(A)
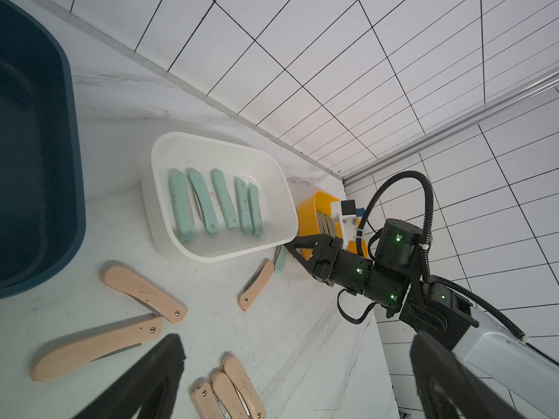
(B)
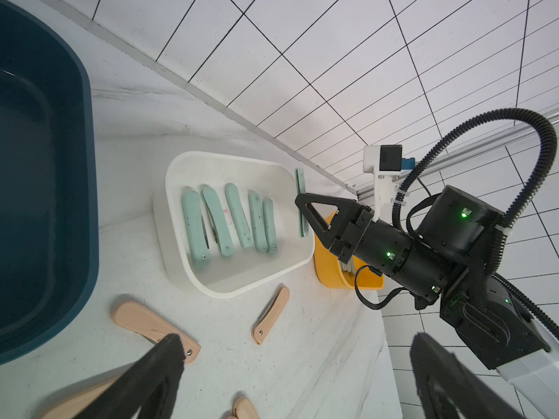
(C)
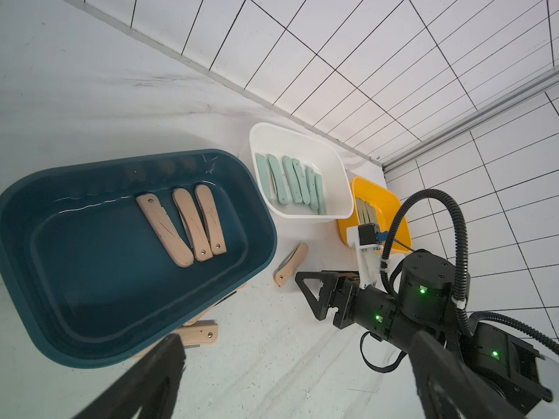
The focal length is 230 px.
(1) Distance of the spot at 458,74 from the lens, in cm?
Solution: The camera is 54.9 centimeters from the spot at 458,74.
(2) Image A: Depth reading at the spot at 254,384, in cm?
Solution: Estimated at 34.1 centimeters.
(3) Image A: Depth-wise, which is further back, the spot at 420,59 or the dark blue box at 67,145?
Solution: the spot at 420,59
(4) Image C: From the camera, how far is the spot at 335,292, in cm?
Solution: Roughly 33.3 centimeters.
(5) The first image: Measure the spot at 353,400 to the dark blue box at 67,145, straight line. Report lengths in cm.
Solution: 62.7 centimeters
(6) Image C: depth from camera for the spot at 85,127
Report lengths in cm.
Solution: 29.5 centimeters from the camera.
